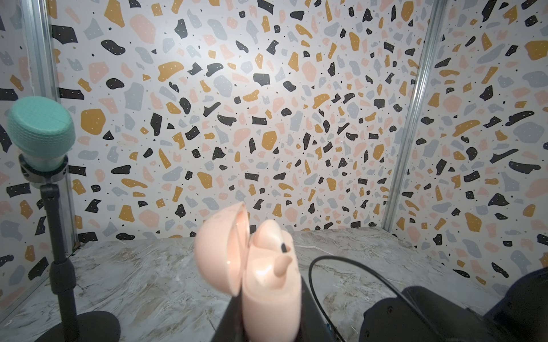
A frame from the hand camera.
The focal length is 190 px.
Operator: Please report the distance between the lens and pixel x=472, y=108. Roughly is fine.
Robot: 0.66 meters
Operator: Pixel x=480, y=266 — depth? Roughly is fine.
Robot: 0.64 meters
Operator: How far is pixel x=262, y=24 from me, looking through this camera? Roughly is fine.
Robot: 0.58 meters
Operator: how much behind pixel x=473, y=251 is pixel x=414, y=75
Roughly is fine.
Robot: 0.13 meters
